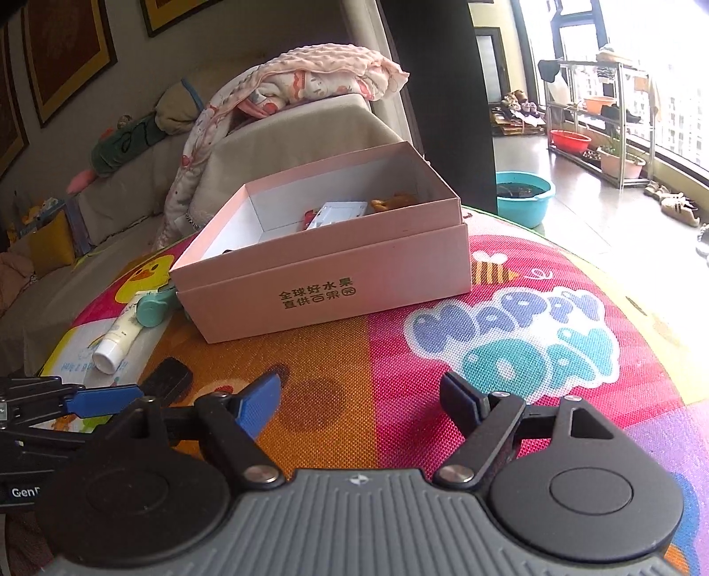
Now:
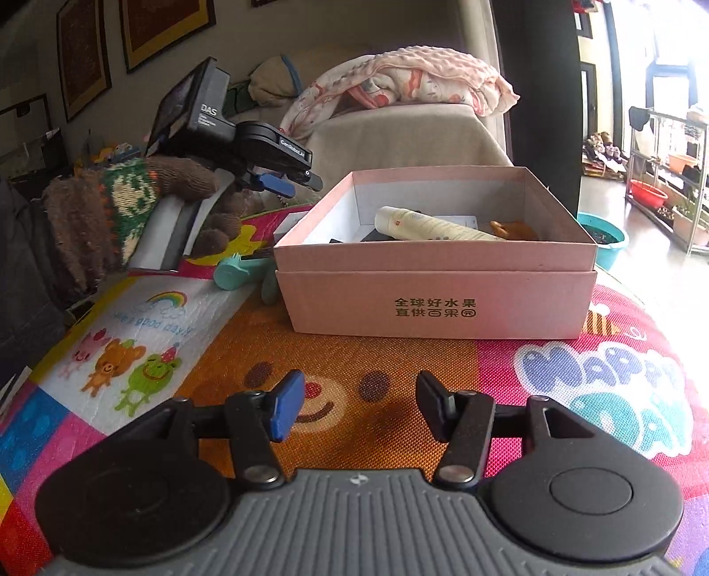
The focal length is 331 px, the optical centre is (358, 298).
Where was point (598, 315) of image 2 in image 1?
[494, 264]
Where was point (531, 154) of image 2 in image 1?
[438, 127]
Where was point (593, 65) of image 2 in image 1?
[497, 28]
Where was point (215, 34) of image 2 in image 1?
[118, 72]
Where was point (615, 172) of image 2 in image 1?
[534, 126]
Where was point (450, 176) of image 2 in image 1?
[335, 166]
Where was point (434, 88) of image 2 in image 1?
[318, 85]
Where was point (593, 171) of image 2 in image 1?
[512, 130]
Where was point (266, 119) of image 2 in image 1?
[175, 148]
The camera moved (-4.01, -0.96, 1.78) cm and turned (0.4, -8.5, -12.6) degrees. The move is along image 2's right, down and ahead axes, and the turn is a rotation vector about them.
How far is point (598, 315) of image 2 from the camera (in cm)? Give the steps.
In image 1: (494, 264)
Lens distortion: too large to triangulate
Depth by eye ≈ 19.9 cm
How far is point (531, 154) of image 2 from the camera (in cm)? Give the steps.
In image 1: (438, 127)
Lens distortion: too large to triangulate
Depth by eye ≈ 81.2 cm
